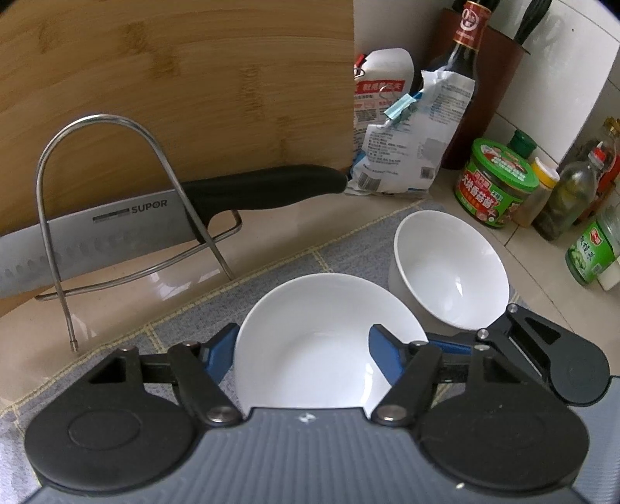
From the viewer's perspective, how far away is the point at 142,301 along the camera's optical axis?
20.1cm

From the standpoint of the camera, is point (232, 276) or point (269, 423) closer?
point (269, 423)

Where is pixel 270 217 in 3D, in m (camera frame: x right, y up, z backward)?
(-0.035, 0.040, -0.272)

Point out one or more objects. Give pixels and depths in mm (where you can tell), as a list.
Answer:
- wire rack [116, 186]
- bamboo cutting board [174, 85]: 134 mm
- knife [155, 221]: 161 mm
- white bowl [310, 341]: 168 mm
- sauce bottle [462, 58]: 230 mm

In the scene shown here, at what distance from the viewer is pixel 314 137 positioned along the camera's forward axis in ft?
0.710

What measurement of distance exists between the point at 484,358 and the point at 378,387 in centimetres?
8.4

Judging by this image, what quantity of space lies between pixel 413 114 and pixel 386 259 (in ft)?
0.495

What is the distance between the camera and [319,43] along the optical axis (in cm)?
17.3

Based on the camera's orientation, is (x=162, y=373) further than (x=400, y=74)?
No

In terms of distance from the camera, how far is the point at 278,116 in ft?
0.616

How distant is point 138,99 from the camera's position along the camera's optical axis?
0.124m

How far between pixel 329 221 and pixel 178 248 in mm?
144

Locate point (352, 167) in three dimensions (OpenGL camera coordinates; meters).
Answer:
(0.050, 0.103, -0.308)

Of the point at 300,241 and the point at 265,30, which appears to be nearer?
the point at 265,30

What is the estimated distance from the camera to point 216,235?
0.207 meters

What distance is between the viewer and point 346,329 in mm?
171

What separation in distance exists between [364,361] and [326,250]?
11.9 centimetres

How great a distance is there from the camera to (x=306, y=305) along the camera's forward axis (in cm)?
16.9
